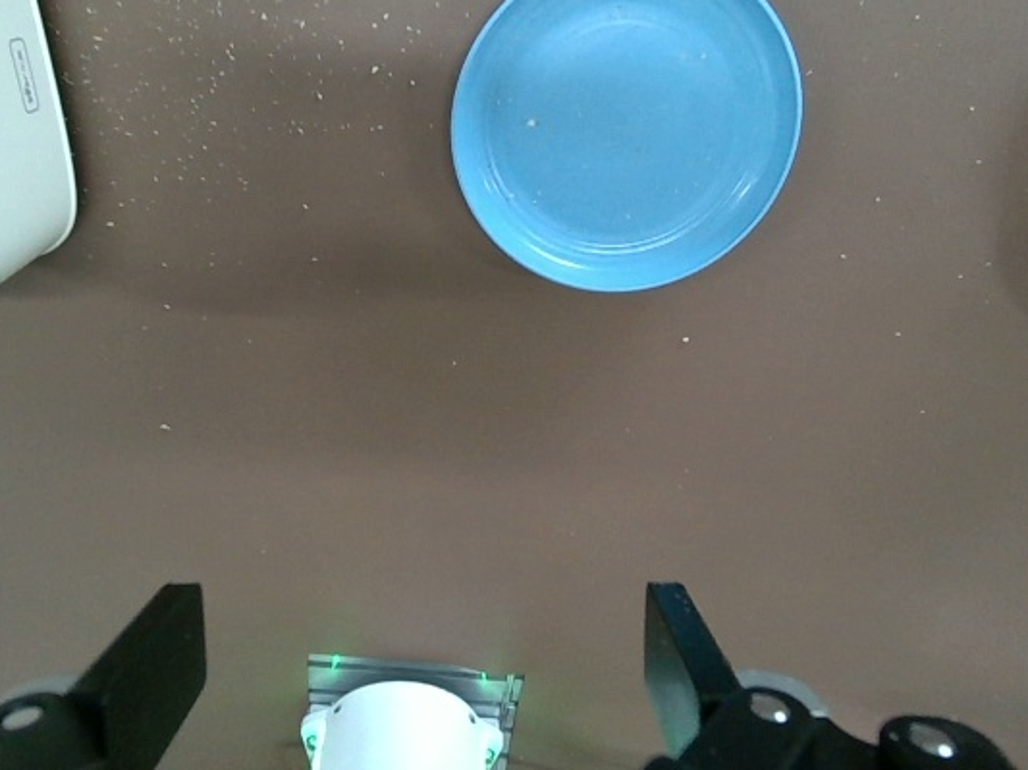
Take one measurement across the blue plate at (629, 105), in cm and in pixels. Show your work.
Actual size ≈ 19.9 cm
Edge pixels: (452, 117), (801, 117)
Size in the image = 801 − 452 = 349 px
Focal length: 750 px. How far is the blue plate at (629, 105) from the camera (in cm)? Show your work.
Distance from the camera = focal length × actual size ÷ size in the image = 750 × 19.9 ÷ 349 = 42.8 cm
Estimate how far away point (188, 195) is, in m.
0.470
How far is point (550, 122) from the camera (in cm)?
44.2
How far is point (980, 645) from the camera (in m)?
0.655
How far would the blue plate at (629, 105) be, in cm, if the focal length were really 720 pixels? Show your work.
Distance from the camera = focal length × actual size ÷ size in the image = 720 × 19.9 ÷ 349 = 41.1 cm
